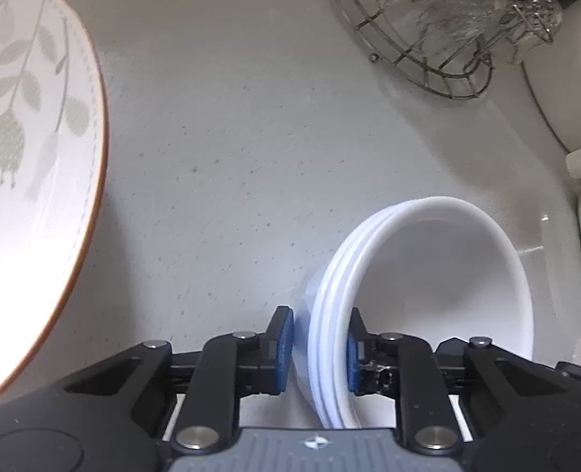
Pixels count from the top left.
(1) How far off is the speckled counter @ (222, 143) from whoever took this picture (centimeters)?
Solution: The depth is 19.2 cm.
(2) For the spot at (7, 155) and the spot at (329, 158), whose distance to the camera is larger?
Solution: The spot at (329, 158), by depth.
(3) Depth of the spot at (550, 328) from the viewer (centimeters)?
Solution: Estimated at 27.1 cm.
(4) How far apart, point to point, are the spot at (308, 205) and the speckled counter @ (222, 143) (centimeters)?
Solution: My estimate is 5.3 cm.
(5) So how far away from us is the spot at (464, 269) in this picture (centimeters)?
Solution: The depth is 18.5 cm.
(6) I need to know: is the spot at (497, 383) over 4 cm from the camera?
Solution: Yes.
